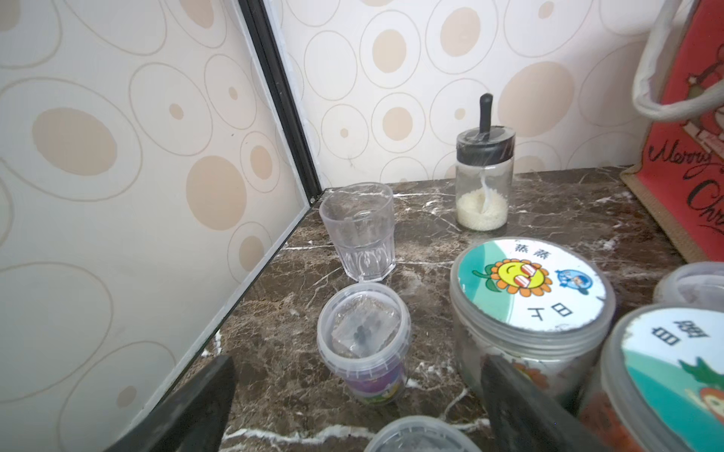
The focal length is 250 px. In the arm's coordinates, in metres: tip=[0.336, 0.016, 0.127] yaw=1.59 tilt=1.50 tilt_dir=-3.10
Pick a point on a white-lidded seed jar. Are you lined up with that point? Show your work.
White-lidded seed jar: pixel (534, 300)
Where the gripper would land, going straight down: (384, 441)
Error right in the picture ≈ 0.092 m
Error up in the picture ≈ 0.044 m
Picture right, in the arm's axes = (cos(yaw), sin(yaw)) = (cos(1.59), sin(1.59)) = (-0.019, 1.000)
Picture up, in the arm's axes = (-sin(yaw), cos(yaw)) = (-1.000, -0.019)
Move = error right × picture right + error up × picture up = 0.092 × (-0.019, 1.000) + 0.044 × (-1.000, -0.019) = (-0.046, 0.091) m
Goal = tip + move = (0.336, 0.016) + (-0.046, 0.091) = (0.290, 0.107) m
Length of the move = √((-0.046)² + 0.091²) = 0.102 m
Lined up (within 0.02 m)? 0.102 ≥ 0.02, so no
